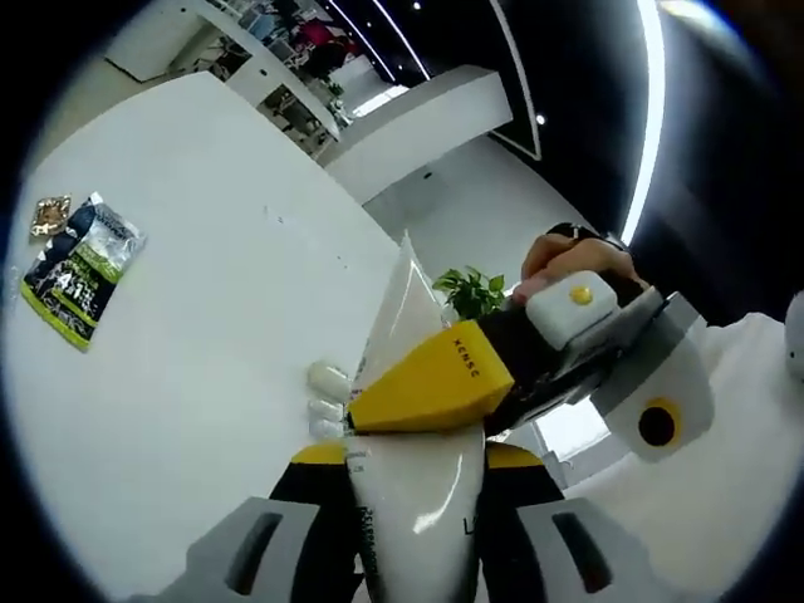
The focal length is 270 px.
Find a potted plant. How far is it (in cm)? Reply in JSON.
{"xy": [475, 294], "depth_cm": 106.8}
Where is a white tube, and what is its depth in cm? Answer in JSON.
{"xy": [417, 483], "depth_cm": 7.0}
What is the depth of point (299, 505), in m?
0.055
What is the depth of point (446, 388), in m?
0.075
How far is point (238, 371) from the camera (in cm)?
24.6
